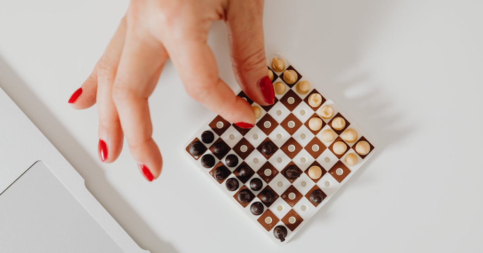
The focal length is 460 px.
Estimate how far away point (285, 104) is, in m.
0.31
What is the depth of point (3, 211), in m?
0.32
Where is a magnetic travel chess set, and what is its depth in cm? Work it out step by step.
Pixel: (282, 153)
Edges: (220, 188), (346, 117)
Size in pixels = √((346 − 220)² + (188 − 117)²) = 145 px
Physical size ≈ 9.7 cm
Depth = focal length × physical size / size in pixels = 460 × 9.7 / 145 = 30.8 cm
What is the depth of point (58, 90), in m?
0.33
